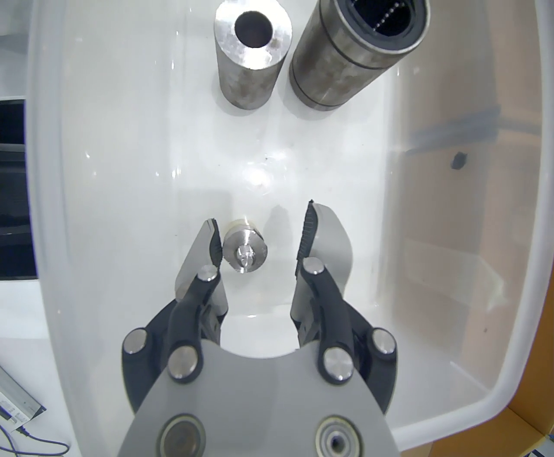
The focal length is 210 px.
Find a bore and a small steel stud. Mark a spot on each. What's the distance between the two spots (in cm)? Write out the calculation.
Bore: at (253, 29), depth ≈ 9.9 cm
Small steel stud: at (243, 257), depth ≈ 11.1 cm
Difference across the image ≈ 11.6 cm
Depth difference = 11.1 - 9.9 = 1.2 cm
Straight-line distance = sqrt(difference across the image^2 + depth difference^2) = sqrt(11.6^2 + 1.2^2) = 11.7 cm
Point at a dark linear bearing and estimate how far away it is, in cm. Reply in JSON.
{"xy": [360, 46], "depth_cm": 8.4}
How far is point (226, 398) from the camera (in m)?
0.050
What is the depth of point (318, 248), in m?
0.099
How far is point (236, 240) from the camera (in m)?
0.113
